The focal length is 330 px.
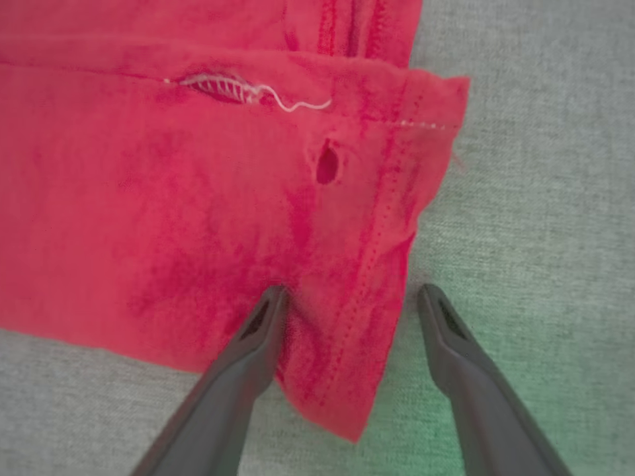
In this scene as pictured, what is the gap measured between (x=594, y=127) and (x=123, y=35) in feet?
0.513

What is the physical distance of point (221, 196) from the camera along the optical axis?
0.329 feet

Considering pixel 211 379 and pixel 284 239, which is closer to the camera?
pixel 211 379

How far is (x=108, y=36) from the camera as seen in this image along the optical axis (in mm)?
105

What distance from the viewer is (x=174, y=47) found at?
101mm

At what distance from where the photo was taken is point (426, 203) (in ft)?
0.293

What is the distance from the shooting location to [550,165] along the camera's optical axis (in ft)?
0.325

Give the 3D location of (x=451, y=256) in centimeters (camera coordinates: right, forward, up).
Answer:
(4.2, 9.9, -0.6)

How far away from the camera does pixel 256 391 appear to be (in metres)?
0.079

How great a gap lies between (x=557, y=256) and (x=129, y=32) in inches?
6.05

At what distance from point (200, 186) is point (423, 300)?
74mm

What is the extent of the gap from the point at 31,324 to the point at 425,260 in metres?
0.126

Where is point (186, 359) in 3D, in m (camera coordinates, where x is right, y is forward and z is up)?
(-0.039, 0.100, -0.036)

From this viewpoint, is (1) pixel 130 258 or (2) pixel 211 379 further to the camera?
(1) pixel 130 258

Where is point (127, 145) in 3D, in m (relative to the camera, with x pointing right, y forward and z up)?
(-0.058, 0.104, 0.028)

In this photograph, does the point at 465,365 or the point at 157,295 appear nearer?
the point at 465,365

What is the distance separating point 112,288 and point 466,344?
10.2 cm

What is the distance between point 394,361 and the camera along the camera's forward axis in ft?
0.321

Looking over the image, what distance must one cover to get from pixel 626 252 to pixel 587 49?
71 millimetres

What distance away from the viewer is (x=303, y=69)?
93 mm

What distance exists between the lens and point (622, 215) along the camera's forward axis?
0.096 metres
